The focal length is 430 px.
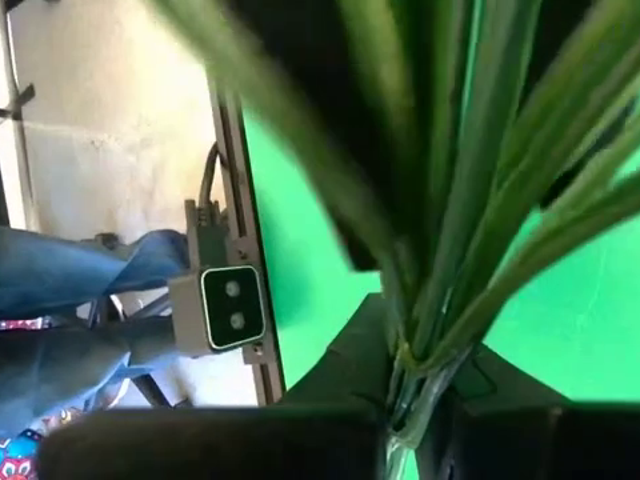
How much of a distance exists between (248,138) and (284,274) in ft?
0.300

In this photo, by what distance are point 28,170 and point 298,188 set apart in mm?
2022

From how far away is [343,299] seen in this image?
253mm

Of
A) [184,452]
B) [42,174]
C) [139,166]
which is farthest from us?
[42,174]

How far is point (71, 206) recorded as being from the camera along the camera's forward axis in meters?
1.726

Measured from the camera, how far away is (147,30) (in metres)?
1.505

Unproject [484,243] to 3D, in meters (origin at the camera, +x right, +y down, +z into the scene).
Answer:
(0.025, 0.000, 0.064)

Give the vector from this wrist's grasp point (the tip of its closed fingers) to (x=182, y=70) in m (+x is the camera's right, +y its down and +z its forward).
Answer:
(-0.465, -0.573, 1.322)

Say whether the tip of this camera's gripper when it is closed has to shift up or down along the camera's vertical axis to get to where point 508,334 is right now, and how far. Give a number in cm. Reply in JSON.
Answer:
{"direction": "down", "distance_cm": 2.9}

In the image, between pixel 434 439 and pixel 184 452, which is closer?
pixel 184 452

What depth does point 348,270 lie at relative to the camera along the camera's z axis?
0.251 meters

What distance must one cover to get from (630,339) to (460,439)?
171mm

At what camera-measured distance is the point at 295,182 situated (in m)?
0.267

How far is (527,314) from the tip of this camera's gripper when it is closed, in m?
0.129

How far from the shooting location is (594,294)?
7.47 inches

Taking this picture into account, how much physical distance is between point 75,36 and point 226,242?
184.0 cm

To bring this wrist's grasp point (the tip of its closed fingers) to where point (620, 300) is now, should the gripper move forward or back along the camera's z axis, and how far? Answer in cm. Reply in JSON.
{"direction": "forward", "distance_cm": 7.6}

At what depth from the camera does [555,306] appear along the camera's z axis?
0.198m

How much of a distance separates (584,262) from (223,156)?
8.77 inches

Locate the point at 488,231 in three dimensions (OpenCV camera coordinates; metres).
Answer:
(0.026, -0.001, 0.064)

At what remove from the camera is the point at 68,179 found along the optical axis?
1732 millimetres

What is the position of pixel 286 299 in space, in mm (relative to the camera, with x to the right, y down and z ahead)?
(-21, 37, 274)

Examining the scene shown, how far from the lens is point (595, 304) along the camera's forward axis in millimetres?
190

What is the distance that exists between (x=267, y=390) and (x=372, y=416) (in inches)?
10.56

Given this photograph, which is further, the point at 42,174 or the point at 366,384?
the point at 42,174

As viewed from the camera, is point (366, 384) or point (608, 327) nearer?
point (366, 384)

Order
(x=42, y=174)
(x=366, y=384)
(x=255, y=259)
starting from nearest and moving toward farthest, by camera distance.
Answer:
(x=366, y=384)
(x=255, y=259)
(x=42, y=174)
